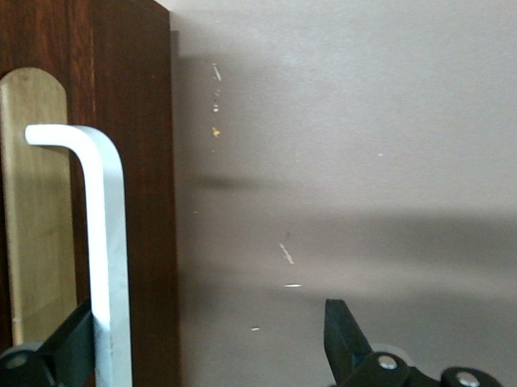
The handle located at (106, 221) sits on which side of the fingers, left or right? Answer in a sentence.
Relative to the end effector, the handle located at (106, 221) falls on the left.

